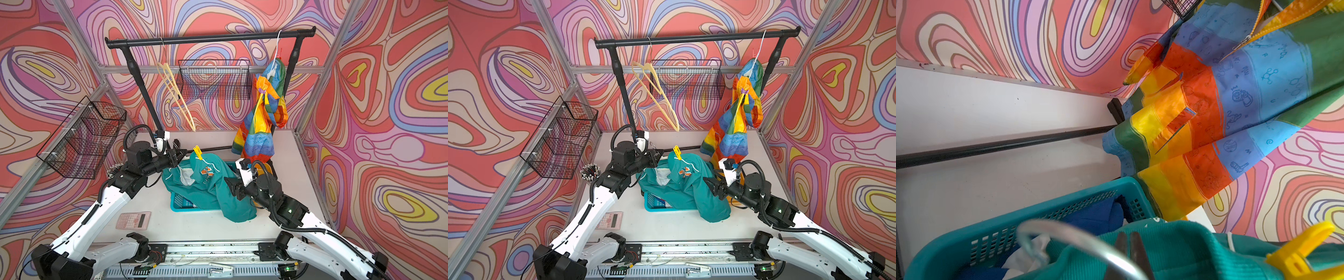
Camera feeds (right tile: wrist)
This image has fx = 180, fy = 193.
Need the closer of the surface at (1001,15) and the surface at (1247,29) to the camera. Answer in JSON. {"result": "surface at (1247,29)"}
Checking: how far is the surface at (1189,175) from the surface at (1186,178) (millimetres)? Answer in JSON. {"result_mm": 9}
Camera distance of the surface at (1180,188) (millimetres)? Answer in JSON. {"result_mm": 342}
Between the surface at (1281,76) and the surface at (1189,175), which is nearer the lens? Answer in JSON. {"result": "surface at (1281,76)"}
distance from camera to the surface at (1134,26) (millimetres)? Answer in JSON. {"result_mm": 562}
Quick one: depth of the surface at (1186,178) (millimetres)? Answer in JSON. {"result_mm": 333}
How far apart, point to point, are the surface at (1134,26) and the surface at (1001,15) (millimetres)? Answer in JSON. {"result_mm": 349}
